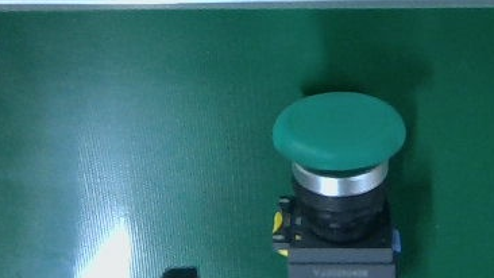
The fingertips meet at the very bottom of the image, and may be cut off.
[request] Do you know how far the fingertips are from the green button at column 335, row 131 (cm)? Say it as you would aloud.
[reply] five centimetres
